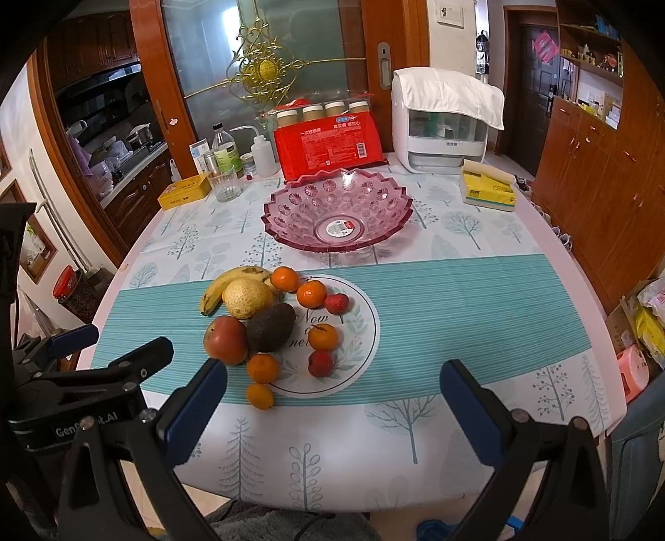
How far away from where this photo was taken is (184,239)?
1.819 ft

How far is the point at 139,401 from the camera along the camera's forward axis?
0.078 meters

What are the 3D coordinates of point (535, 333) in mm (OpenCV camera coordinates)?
(322, 75, 307)

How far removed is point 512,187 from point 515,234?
0.245m

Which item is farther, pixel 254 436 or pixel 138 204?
pixel 138 204

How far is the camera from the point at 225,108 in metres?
0.630

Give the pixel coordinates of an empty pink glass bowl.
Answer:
[338, 216]

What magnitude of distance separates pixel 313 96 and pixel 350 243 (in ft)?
1.802

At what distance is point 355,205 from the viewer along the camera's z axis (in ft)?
1.728

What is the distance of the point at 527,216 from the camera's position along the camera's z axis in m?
0.484

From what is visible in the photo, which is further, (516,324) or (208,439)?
(516,324)

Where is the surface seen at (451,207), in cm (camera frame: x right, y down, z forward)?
(27.0, -17.9, 51.9)

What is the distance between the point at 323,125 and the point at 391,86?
280 mm

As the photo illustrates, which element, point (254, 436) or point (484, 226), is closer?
point (254, 436)

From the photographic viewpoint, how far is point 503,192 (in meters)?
0.469

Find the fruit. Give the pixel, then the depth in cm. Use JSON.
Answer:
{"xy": [266, 329], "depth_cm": 31.7}

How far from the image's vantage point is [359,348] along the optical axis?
338mm

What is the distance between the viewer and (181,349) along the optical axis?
1.177 feet

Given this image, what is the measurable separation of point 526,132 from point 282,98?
2.920 metres
